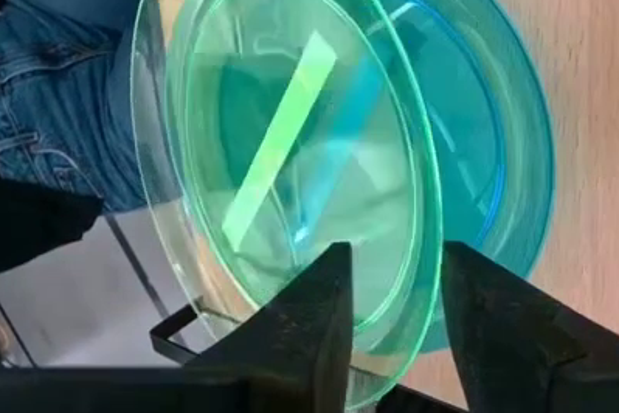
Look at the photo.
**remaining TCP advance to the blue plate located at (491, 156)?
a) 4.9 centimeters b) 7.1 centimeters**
a)

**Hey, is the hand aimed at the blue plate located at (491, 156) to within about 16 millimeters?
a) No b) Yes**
a)

